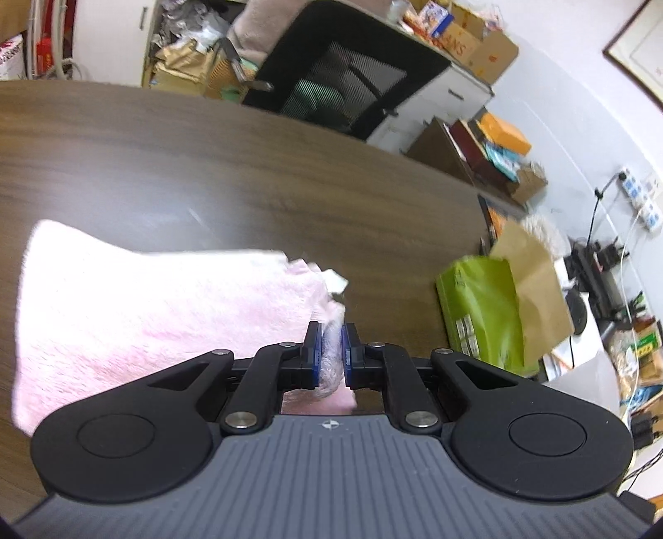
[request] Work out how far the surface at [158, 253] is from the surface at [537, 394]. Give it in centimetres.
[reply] 24.4 cm.
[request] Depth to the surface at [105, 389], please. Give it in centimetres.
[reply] 14.3 cm.
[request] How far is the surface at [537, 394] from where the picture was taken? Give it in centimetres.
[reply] 6.0 cm.
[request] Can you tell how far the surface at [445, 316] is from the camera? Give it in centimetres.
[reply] 30.8 cm.
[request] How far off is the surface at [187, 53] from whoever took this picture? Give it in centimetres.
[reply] 95.8 cm.
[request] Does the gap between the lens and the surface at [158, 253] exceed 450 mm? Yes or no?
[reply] No.
